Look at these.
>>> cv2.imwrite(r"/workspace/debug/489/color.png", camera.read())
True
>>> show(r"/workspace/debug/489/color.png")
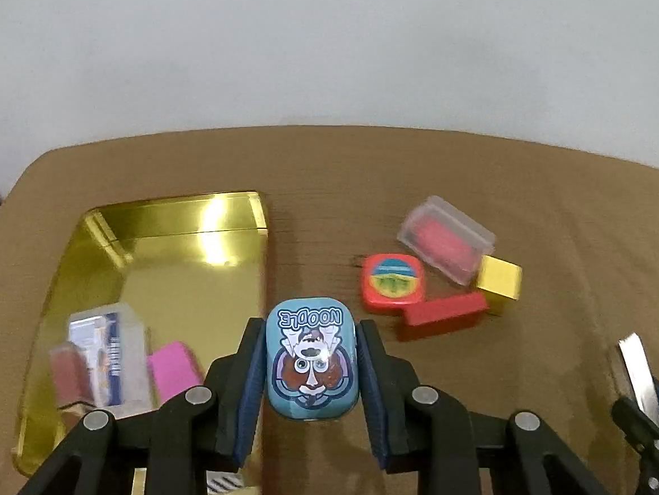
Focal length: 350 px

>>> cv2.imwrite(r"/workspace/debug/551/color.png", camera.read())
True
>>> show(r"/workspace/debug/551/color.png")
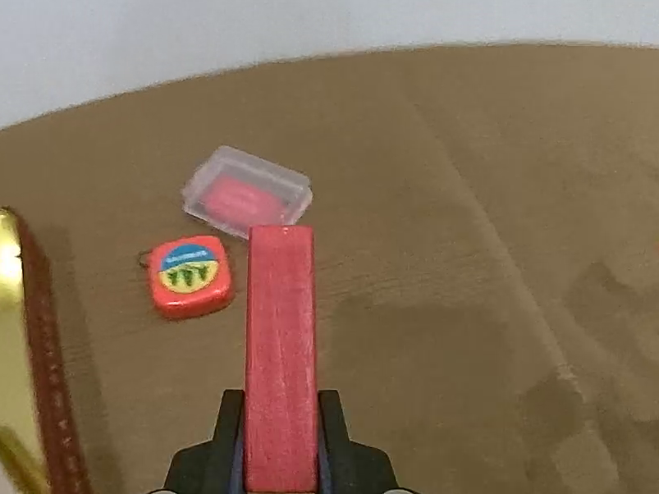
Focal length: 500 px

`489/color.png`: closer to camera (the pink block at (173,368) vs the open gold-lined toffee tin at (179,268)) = The pink block.
